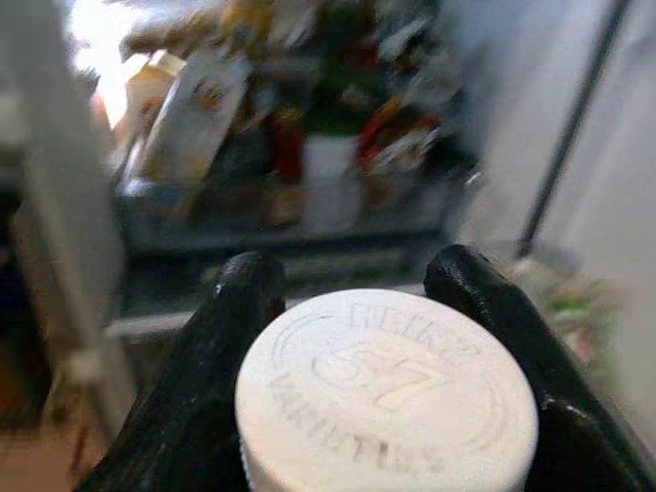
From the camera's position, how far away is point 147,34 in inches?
18.32

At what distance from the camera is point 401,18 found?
23.71 inches

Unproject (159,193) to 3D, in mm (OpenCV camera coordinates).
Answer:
(-214, -61, 525)

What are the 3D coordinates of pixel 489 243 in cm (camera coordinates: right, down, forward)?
(23.3, 0.4, 59.0)

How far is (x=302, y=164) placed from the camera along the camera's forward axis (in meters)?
0.570

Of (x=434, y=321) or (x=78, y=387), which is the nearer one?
(x=434, y=321)

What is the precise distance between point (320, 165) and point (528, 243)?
291 mm

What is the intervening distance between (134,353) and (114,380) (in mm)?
40

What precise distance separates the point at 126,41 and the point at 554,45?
1.588ft

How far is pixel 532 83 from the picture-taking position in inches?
19.31

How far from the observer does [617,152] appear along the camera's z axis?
399 millimetres

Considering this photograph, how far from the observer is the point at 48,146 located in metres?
0.359

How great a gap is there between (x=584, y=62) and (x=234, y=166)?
1.350 ft

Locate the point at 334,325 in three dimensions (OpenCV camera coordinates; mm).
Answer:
(1, 13, 63)

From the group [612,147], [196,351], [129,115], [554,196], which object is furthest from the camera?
[129,115]

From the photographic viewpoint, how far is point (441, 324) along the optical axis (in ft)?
0.208

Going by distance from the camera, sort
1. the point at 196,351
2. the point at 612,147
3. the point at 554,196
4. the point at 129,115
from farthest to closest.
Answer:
the point at 129,115 > the point at 554,196 > the point at 612,147 > the point at 196,351

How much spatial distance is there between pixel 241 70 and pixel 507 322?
499 millimetres

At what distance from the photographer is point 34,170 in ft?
1.127

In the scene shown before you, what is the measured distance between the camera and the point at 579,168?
0.431 metres

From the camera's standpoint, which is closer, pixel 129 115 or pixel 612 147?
pixel 612 147

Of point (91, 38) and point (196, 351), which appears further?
point (91, 38)
